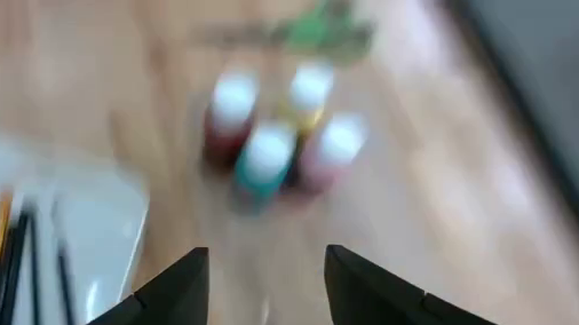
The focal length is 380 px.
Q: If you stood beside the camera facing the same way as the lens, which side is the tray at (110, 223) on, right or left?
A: left
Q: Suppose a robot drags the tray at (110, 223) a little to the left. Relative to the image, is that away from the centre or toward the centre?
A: away from the centre
